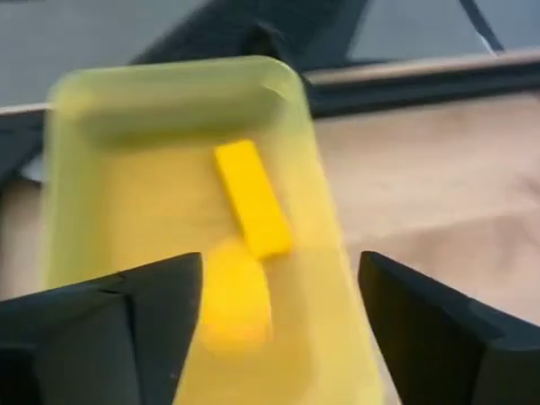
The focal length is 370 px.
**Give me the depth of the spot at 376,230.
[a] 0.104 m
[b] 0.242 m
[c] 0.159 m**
b

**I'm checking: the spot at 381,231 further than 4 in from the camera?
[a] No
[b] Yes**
b

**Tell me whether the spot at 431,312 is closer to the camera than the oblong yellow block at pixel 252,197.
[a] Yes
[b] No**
a

